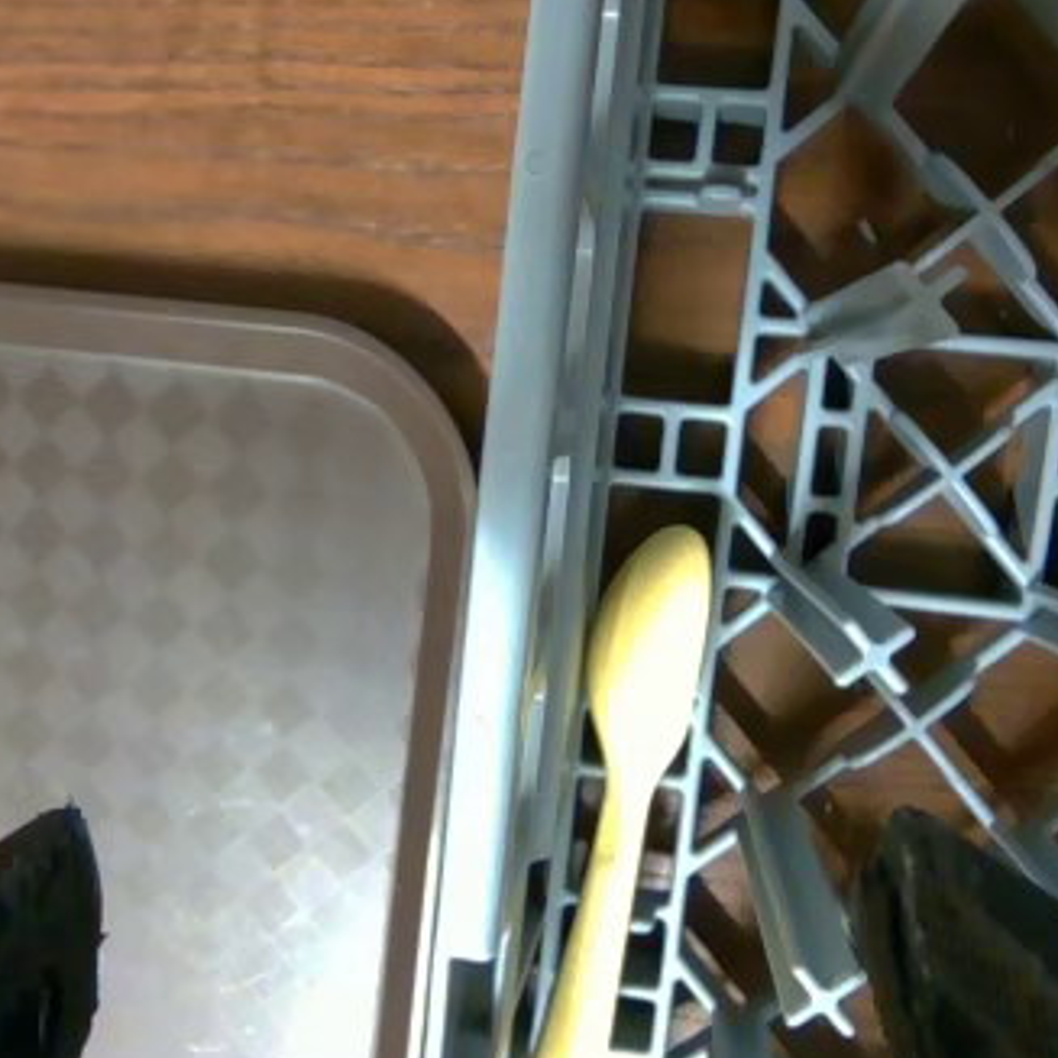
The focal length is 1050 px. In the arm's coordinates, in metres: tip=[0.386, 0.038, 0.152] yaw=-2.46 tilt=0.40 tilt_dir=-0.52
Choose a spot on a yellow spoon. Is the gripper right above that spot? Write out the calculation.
Yellow spoon: pixel (648, 645)
Spot straight below the gripper: (533, 729)
Error right in the image ≈ 0.017 m
Error up in the image ≈ 0.002 m
Image right, in the arm's axes = (cos(yaw), sin(yaw)) = (cos(-2.46), sin(-2.46)) = (-0.777, -0.630)
Image up, in the arm's axes = (-sin(yaw), cos(yaw)) = (0.630, -0.777)
Move = error right × image right + error up × image up = 0.017 × (-0.777, -0.630) + 0.002 × (0.630, -0.777) = (-0.012, -0.012) m
New position = tip + move = (0.386, 0.038) + (-0.012, -0.012) = (0.374, 0.026) m
Length of the move = √((-0.012)² + (-0.012)²) = 0.017 m
Lined up (within 0.02 m)? 0.017 < 0.02, so yes
